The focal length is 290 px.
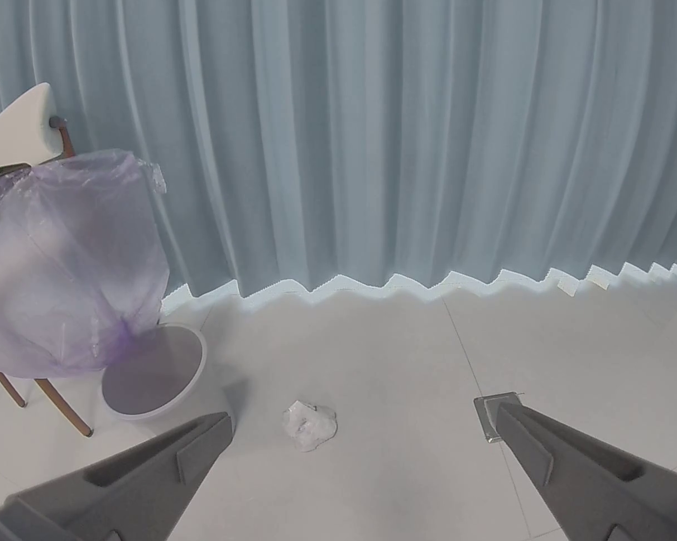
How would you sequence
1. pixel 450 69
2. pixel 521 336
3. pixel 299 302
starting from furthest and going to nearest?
pixel 299 302 → pixel 521 336 → pixel 450 69

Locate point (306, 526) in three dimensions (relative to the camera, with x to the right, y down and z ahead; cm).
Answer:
(-7.0, 45.9, 41.4)

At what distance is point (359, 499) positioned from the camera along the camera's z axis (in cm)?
44.9

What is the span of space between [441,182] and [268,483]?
2.623 feet

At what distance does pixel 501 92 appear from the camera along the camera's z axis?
1.924 feet

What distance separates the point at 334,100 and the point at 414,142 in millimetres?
230

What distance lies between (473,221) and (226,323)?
824mm

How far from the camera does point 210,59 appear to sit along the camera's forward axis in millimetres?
571

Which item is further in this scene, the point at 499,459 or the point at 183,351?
the point at 183,351

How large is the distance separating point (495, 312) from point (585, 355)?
0.989 ft

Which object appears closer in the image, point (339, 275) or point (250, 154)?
point (250, 154)

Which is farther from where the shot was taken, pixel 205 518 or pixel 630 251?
pixel 630 251

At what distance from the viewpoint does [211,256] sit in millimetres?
927

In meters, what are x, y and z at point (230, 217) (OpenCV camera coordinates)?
(-0.305, -0.147, 0.789)

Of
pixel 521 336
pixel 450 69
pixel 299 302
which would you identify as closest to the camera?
pixel 450 69

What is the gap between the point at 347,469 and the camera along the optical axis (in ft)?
1.646

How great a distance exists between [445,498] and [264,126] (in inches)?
36.98

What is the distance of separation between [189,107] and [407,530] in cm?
108.8

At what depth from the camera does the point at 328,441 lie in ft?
1.821

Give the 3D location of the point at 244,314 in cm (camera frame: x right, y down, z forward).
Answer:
(-30.6, 14.2, 91.4)

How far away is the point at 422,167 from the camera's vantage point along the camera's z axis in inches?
28.46

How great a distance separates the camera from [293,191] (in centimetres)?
76.9

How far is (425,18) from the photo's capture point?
1.698ft
